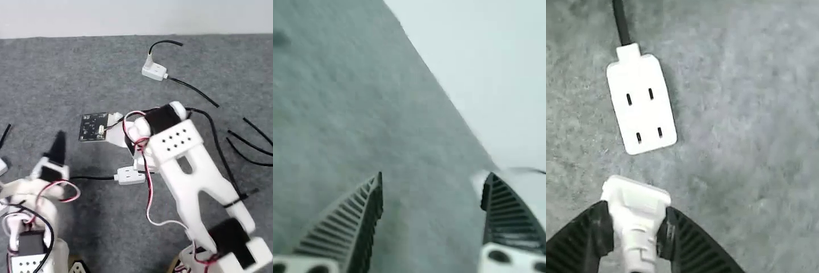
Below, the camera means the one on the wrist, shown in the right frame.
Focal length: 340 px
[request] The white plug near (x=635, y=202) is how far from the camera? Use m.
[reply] 0.129 m
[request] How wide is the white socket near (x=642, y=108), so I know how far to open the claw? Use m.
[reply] 0.031 m
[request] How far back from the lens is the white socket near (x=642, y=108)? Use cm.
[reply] 18.7 cm
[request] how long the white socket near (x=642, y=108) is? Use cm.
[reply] 5.8 cm
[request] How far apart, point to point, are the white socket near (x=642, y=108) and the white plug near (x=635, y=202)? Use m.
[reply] 0.073 m
